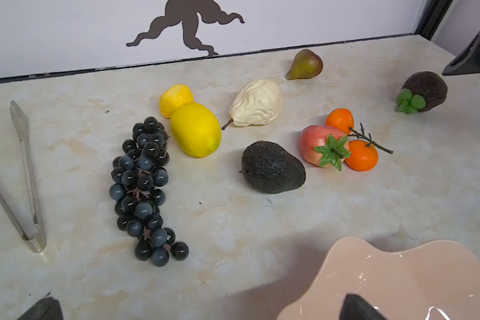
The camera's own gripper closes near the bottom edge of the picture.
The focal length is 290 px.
The gripper must shift which way to line up with the avocado at (271, 168), left or right?
A. right
B. left
A.

To get my fingers lined up with the lemon at (196, 129), which way and how far do I move sideways?
Right 0.2cm.

Estimate the distance between the fingertips and the oranges at (360, 155).
A. 73.3cm
B. 145.3cm
C. 37.0cm
C.

Give me the depth of the lemon at (196, 129).
A. 17.0cm
B. 37.3cm
B.

Along the approach axis only, how far from the fingertips to the avocado at (271, 168)?
A. 37.3cm
B. 22.8cm
B.

